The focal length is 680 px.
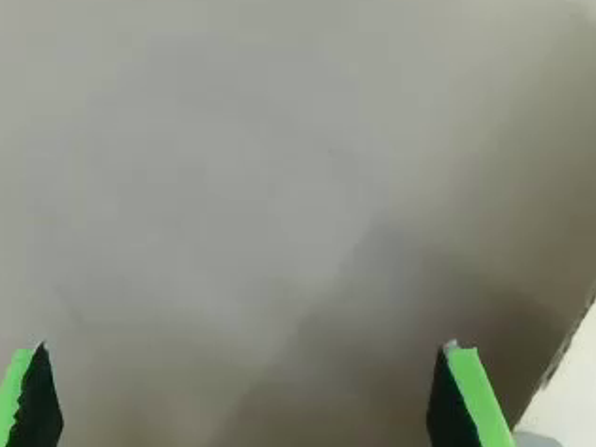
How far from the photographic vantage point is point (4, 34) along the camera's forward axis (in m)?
0.243

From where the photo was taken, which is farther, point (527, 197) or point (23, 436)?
point (527, 197)

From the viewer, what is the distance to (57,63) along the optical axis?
24.7cm

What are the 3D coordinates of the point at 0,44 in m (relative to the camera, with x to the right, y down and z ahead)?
(-0.115, -0.069, 0.242)

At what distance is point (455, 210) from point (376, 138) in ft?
0.145

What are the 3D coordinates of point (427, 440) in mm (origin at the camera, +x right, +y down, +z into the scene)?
(54, 88, 267)

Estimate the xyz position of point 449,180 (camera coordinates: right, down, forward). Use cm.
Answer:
(6.3, -1.7, 27.9)

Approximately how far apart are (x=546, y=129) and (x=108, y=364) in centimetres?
20.9

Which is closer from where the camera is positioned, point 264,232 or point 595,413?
point 595,413

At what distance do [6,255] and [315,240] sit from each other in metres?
0.117

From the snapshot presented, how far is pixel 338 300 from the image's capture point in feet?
0.865

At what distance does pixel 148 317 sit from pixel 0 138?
0.088 m

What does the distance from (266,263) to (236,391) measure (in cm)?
5.0

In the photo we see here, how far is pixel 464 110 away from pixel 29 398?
216mm

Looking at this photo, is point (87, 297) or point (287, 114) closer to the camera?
point (87, 297)

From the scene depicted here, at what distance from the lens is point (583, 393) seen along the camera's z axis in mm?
148

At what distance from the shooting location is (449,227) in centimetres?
27.7

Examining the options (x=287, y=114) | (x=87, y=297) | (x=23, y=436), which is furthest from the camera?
(x=287, y=114)

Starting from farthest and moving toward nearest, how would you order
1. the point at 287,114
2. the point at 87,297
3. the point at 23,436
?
the point at 287,114 > the point at 87,297 > the point at 23,436

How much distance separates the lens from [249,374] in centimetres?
25.4

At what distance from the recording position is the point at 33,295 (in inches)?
9.37

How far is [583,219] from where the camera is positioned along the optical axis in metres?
0.292

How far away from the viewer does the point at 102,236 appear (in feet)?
0.806
